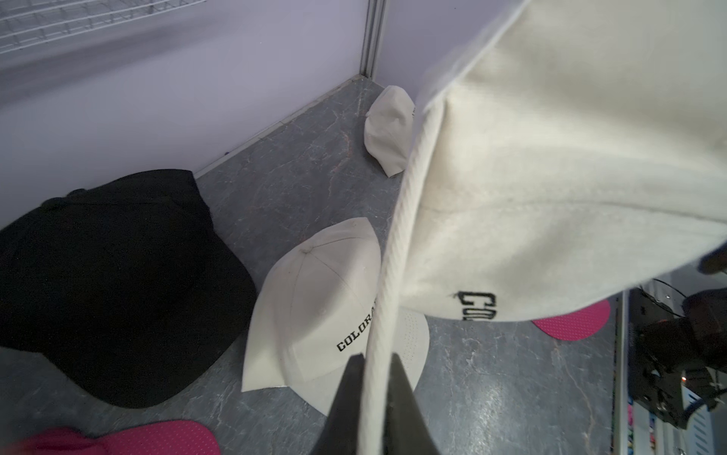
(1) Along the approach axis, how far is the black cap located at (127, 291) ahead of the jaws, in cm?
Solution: 14 cm more.
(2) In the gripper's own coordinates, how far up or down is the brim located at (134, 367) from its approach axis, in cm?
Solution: For the arm to point straight at the brim located at (134, 367), its up/down shift in gripper coordinates is 16 cm down.
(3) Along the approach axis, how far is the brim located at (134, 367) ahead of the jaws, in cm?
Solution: 11 cm more.
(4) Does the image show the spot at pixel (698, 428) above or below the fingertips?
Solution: The spot at pixel (698, 428) appears below the fingertips in the image.
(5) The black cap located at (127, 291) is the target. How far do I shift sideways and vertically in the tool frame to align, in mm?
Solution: You'd move 237 mm to the left and 82 mm down.
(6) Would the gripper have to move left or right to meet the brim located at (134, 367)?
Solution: I'm going with left.
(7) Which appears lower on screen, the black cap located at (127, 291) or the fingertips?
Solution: The fingertips are lower in the photo.
